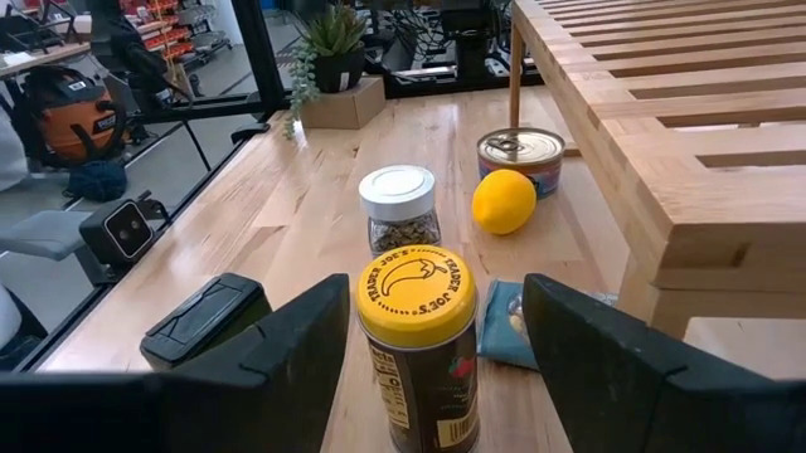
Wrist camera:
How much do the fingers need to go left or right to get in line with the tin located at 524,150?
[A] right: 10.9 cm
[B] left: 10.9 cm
A
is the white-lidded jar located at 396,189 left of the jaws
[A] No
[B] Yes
B
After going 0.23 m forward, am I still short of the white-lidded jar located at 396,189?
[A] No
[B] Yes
A
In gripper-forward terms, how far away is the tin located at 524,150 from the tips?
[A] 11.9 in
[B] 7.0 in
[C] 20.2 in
A
